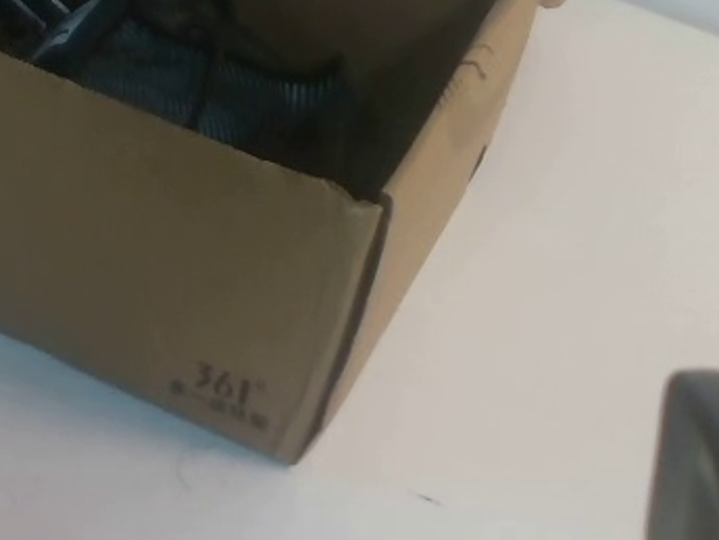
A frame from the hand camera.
Estimate the distance between the camera and the spot at pixel (424, 472). [centimetres] Answer in JSON. Answer: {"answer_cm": 46}
The spot at pixel (615, 257) or the spot at pixel (178, 311), which one's closer? Answer in JSON. Answer: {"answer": "spot at pixel (178, 311)"}
how far away is the spot at pixel (478, 447) from the camera in this shot
[centimetres] Answer in JSON. Answer: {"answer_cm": 48}
What is the direct line distance between the spot at pixel (346, 63) and the spot at pixel (178, 311), in centimetres? Answer in JSON. Answer: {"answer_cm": 21}
